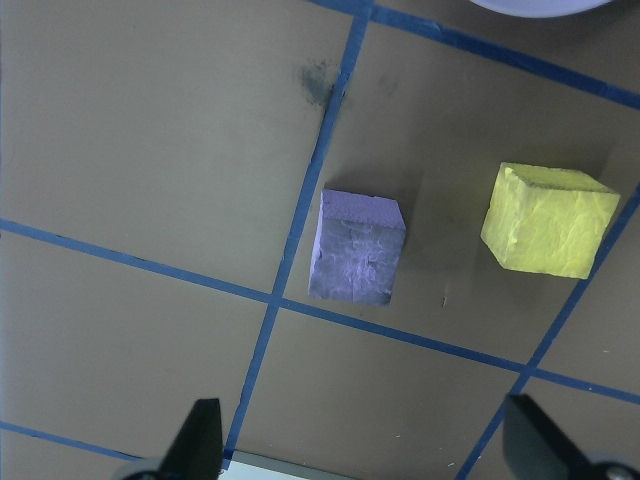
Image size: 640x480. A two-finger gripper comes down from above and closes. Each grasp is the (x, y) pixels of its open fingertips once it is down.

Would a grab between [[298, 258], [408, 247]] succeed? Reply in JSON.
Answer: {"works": true}

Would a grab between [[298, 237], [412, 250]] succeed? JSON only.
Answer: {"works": true}

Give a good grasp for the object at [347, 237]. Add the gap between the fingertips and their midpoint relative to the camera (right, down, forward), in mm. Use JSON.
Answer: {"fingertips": [[302, 236], [407, 252]], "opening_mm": 79, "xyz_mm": [22, 6, 345]}

